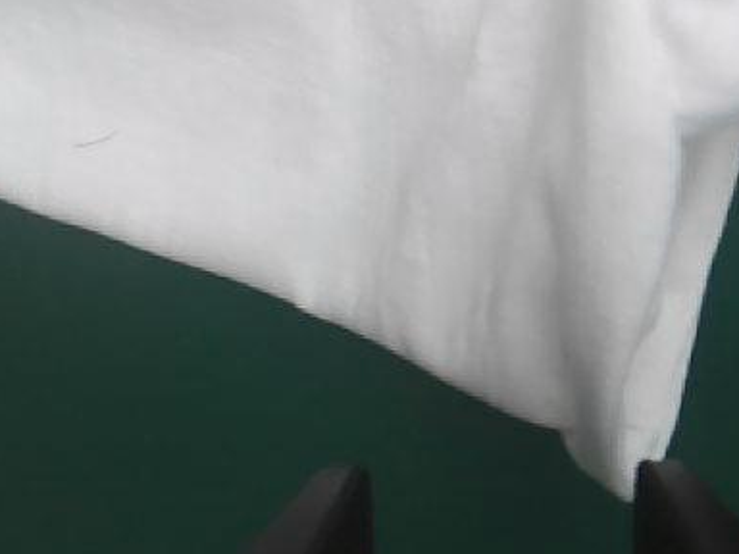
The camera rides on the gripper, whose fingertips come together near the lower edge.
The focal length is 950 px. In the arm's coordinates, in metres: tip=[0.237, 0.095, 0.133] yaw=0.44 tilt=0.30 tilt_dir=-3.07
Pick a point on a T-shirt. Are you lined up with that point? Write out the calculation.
T-shirt: pixel (351, 58)
Going straight down, the gripper lands at: (552, 424)
Offset right in the image ≈ -0.039 m
Offset up in the image ≈ 0.058 m
Image right, in the arm's axes = (cos(yaw), sin(yaw)) = (cos(0.44), sin(0.44)) = (0.905, 0.426)
Image up, in the arm's axes = (-sin(yaw), cos(yaw)) = (-0.426, 0.905)
Move = offset right * image right + offset up * image up = -0.039 * (0.905, 0.426) + 0.058 * (-0.426, 0.905) = (-0.060, 0.036) m
Goal = tip + move = (0.237, 0.095) + (-0.060, 0.036) = (0.177, 0.131) m
Length of the move = sqrt((-0.060)^2 + 0.036^2) = 0.070 m
Lined up (within 0.02 m)? 0.070 >= 0.02, so no
